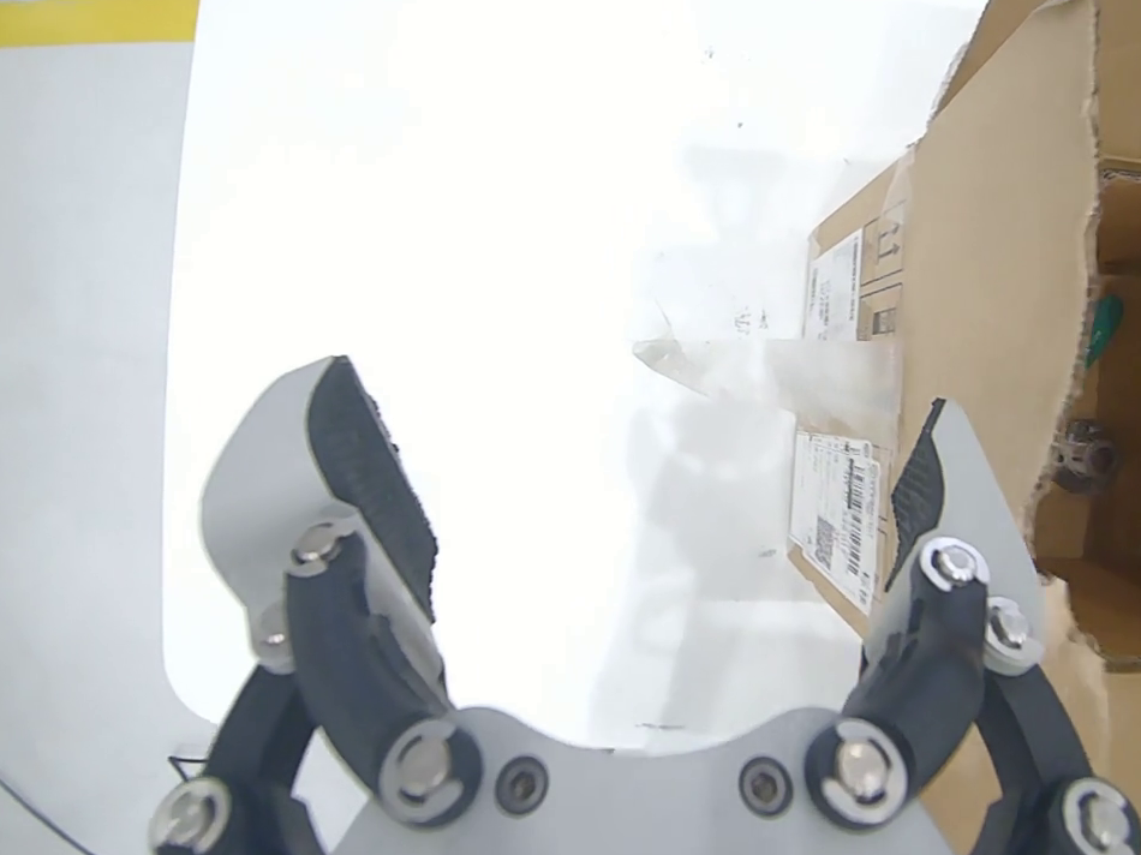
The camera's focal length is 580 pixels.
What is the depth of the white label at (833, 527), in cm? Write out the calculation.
Physical span ≈ 8.2 cm
Endpoints: (832, 584), (837, 437)
Span in pixels = √((837 - 832)² + (584 - 437)²) = 147 px
Distance from the camera = focal length · physical span / span in pixels = 580 · 8.2 / 147 = 32.4 cm
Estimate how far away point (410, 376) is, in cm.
39.9
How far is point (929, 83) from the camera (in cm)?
41.2
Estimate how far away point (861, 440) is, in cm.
28.8
